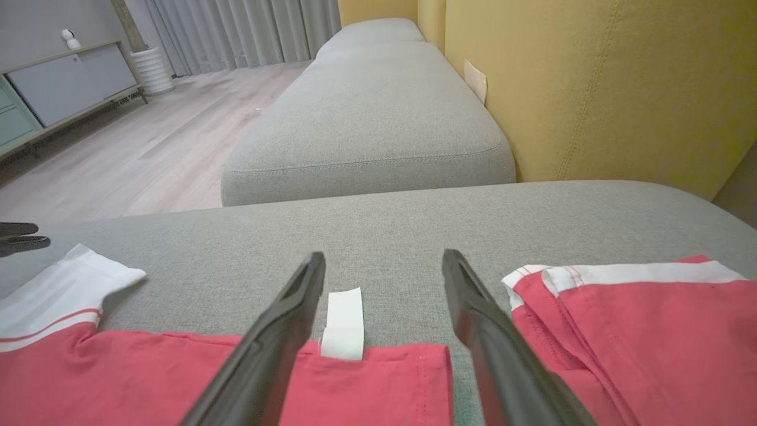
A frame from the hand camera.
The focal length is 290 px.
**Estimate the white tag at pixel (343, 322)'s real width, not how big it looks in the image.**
roughly 2.6 centimeters

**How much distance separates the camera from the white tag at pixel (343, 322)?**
roughly 20.2 centimeters

